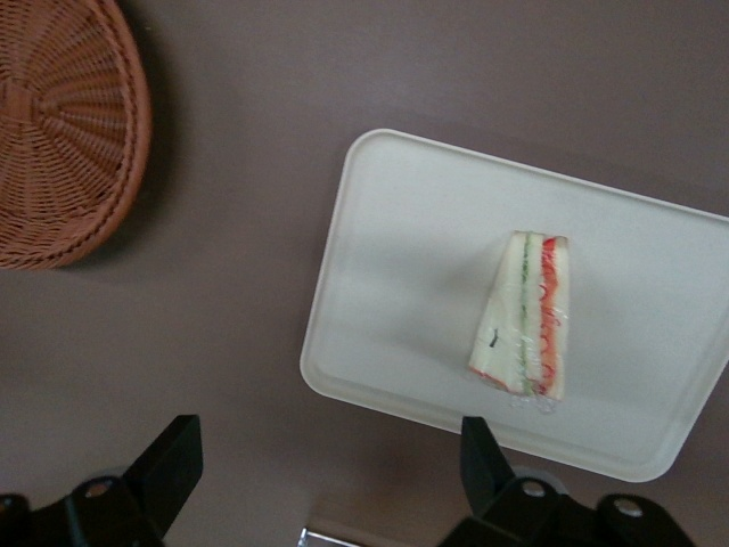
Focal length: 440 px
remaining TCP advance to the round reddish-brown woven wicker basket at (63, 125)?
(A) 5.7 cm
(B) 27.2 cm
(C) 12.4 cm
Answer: B
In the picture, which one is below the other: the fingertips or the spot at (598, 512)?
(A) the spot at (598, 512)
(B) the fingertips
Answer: A
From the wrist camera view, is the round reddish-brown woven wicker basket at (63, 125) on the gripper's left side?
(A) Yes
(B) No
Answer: A
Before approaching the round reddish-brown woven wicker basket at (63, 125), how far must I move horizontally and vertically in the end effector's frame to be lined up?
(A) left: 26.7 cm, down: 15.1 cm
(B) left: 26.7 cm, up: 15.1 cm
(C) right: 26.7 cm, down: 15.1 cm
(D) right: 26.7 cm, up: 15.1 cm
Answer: B
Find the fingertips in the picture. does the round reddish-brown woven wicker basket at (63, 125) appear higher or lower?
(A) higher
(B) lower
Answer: A
